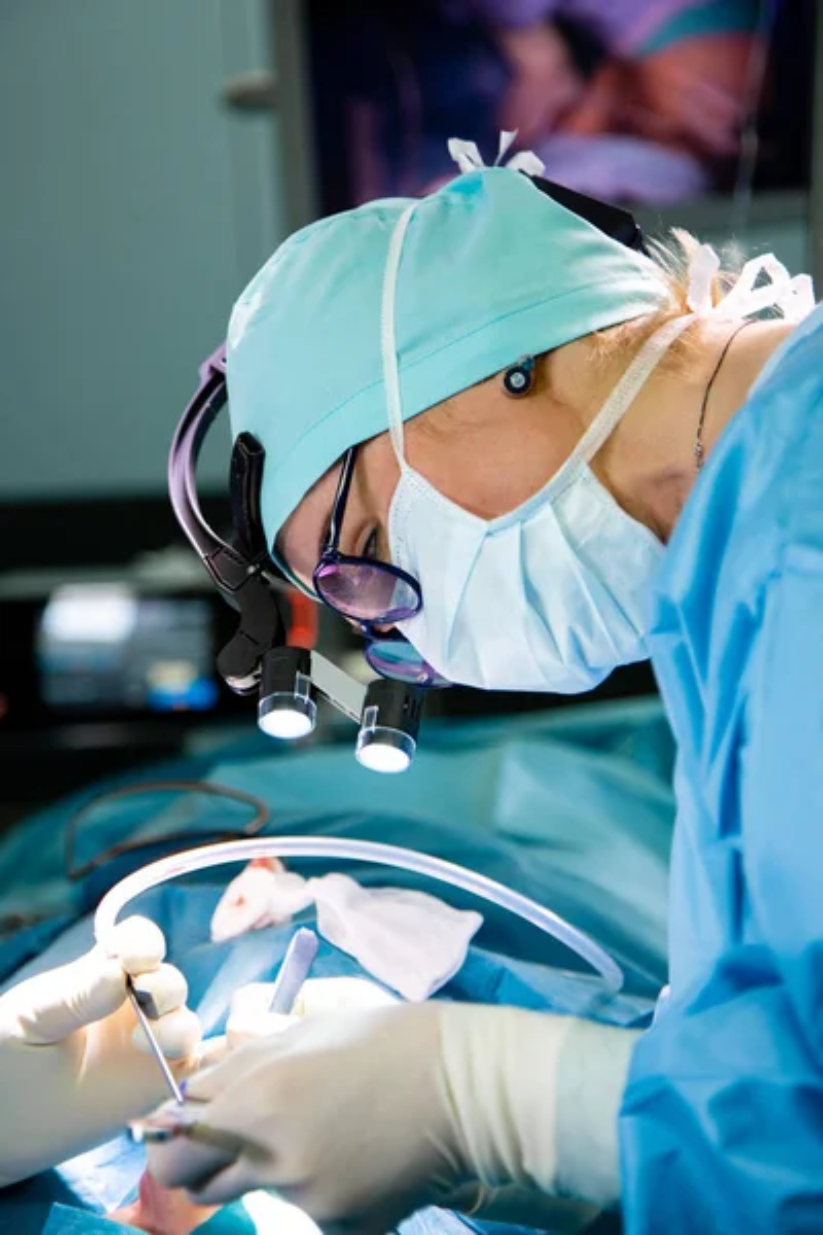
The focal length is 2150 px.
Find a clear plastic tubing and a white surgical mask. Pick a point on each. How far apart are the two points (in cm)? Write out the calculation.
Clear plastic tubing: pixel (354, 857), depth ~ 121.3 cm
White surgical mask: pixel (544, 548), depth ~ 106.7 cm
Offset across the image ~ 19.5 cm
Depth offset = 121.3 - 106.7 = 14.6 cm
Straight-line distance = sqrt(offset across the image**2 + depth offset**2) = sqrt(19.5**2 + 14.6**2) = 24.4 cm
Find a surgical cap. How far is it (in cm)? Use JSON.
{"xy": [441, 311], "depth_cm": 106.8}
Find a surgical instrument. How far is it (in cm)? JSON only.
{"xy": [153, 1040], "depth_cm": 101.8}
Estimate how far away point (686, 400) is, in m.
1.046
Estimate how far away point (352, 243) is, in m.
1.093
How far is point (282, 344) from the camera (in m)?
1.091
